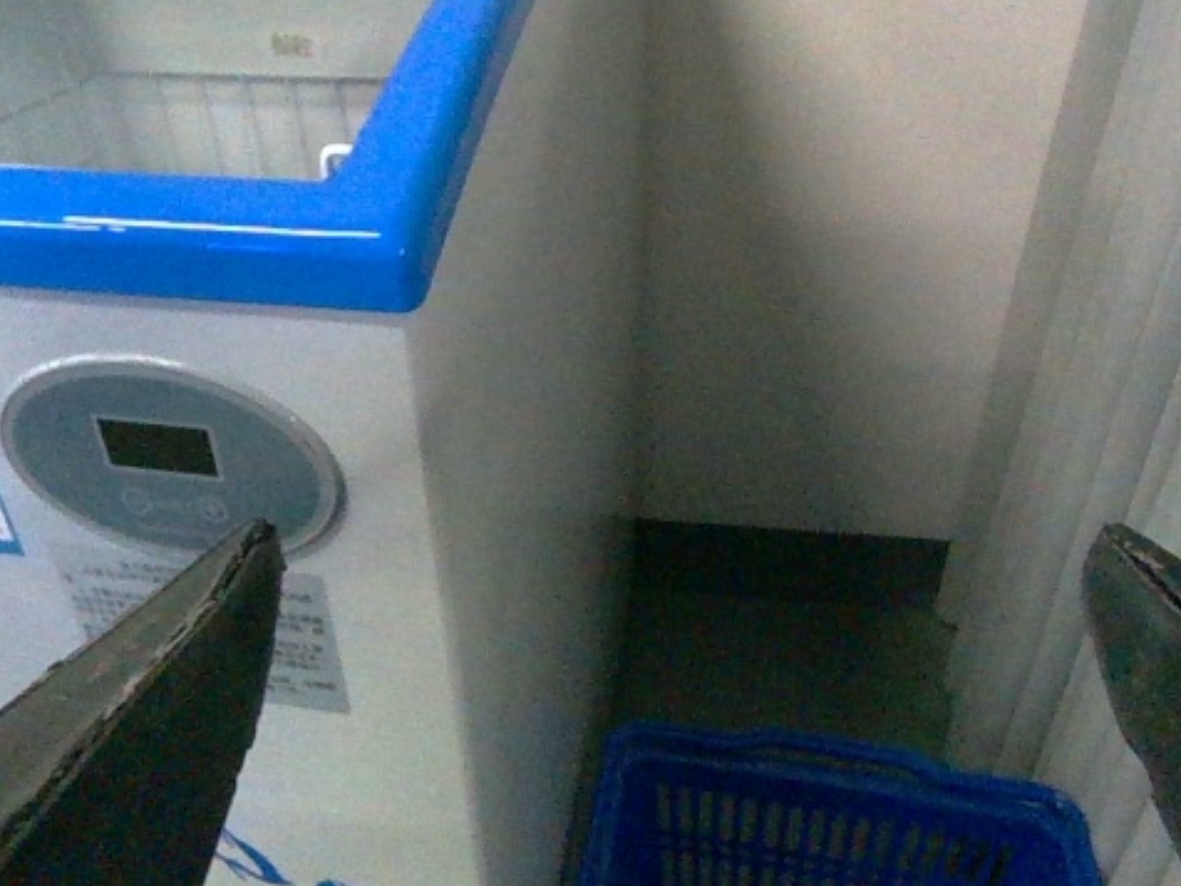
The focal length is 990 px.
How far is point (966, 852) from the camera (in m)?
0.68
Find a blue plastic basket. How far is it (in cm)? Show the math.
Pixel: (767, 822)
Edges: (594, 822), (1082, 822)
Size in the image = 1082 − 594 = 488 px
Actual size ≈ 31.4 cm
Distance = focal length × actual size ÷ size in the image = 990 × 31.4 ÷ 488 = 63.7 cm
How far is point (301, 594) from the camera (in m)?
0.36
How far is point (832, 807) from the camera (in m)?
0.68
